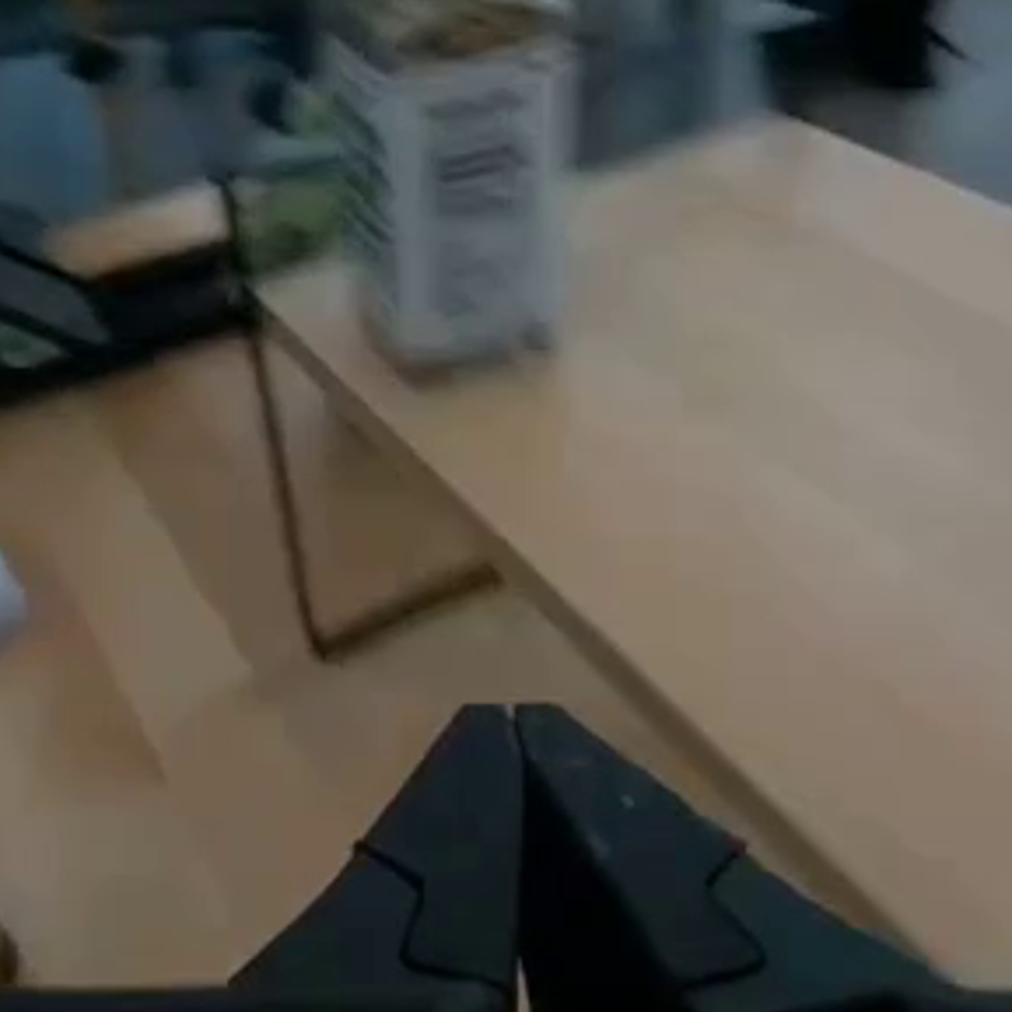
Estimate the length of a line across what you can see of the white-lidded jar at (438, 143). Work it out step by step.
Actual size ≈ 5.4 cm
Endpoints: (344, 143), (569, 143)
Apparent size = 569 - 344 = 225 px
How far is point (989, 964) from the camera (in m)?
0.158
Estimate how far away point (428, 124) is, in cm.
25.6
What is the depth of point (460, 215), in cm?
26.9
